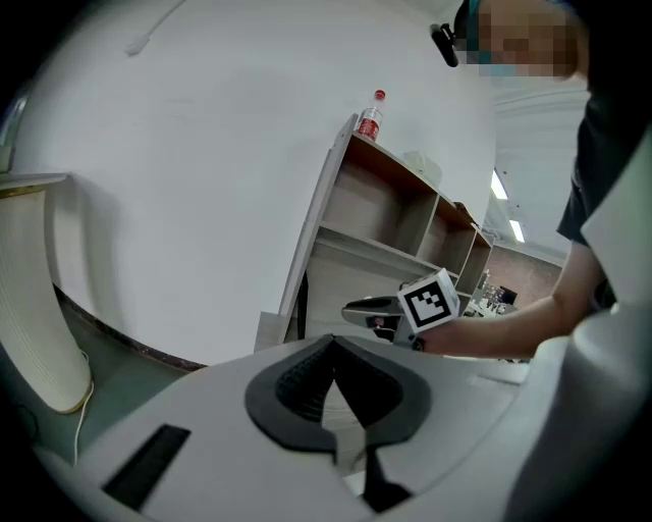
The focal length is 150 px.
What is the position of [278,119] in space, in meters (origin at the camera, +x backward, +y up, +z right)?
(-0.334, 0.396, -0.139)

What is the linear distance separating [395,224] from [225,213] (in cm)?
55.1

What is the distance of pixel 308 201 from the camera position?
1.389 feet

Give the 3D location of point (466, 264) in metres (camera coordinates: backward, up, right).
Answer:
(-0.692, -0.028, 0.777)

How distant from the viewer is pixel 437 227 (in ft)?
1.915

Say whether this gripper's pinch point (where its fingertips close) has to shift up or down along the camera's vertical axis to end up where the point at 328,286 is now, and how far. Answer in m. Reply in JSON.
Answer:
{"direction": "down", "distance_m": 0.041}

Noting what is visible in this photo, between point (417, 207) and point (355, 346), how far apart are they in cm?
50.7

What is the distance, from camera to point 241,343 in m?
0.494

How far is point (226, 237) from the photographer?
39.2cm

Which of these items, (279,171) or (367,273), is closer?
(279,171)

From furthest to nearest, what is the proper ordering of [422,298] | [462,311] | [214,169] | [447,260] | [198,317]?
[462,311] → [447,260] → [198,317] → [214,169] → [422,298]

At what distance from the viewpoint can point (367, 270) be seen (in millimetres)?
546

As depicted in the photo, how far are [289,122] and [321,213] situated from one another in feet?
1.006

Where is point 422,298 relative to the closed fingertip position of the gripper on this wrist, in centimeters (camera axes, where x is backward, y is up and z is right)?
(-7.9, 0.0, 12.2)

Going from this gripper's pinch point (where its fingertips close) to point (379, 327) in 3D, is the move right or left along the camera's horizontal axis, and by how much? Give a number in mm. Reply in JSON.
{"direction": "right", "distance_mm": 80}

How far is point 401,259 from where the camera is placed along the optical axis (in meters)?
0.547

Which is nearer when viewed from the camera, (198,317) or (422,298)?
(422,298)

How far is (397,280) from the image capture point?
603mm

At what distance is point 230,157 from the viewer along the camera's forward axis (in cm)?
33.5

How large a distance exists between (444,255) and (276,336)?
75.0cm

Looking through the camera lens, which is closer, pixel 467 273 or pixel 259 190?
pixel 259 190

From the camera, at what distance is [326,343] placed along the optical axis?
0.313ft

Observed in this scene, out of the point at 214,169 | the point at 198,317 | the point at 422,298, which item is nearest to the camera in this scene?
the point at 422,298

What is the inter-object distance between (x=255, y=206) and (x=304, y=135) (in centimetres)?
24.7

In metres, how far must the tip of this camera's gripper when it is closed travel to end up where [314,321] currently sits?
0.471

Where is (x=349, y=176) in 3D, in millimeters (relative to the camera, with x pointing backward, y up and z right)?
(-435, 254, 68)

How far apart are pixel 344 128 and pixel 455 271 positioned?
0.662 metres
